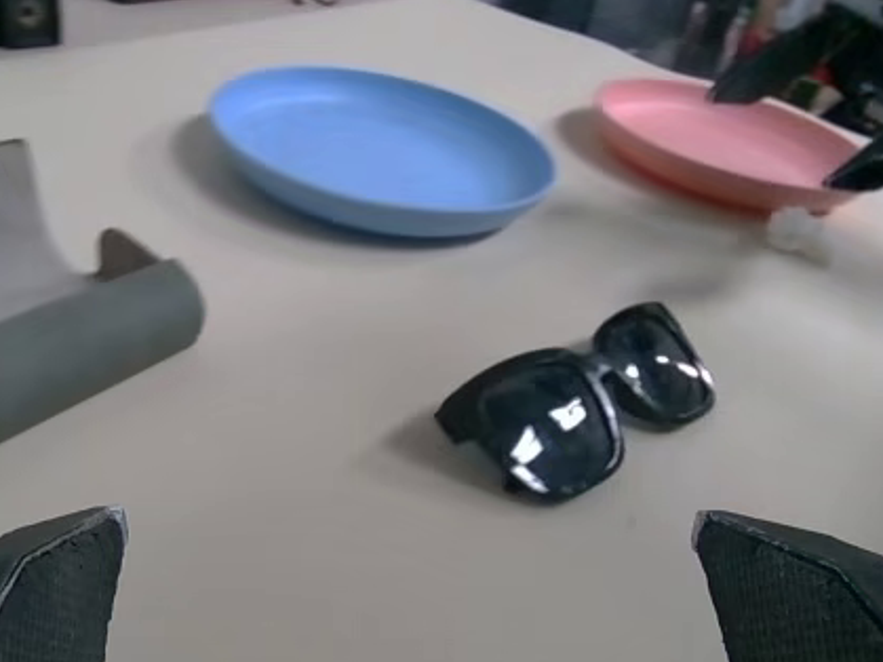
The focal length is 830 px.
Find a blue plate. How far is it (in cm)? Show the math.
Pixel: (382, 154)
Edges: (212, 111), (543, 194)
Size in pixels = √((543 - 212)² + (194 - 111)²) = 341 px
Physical size ≈ 18.0 cm
Distance = focal length × physical size / size in pixels = 830 × 18.0 / 341 = 43.8 cm
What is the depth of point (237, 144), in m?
0.380
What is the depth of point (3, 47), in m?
0.523
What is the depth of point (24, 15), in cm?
52.1
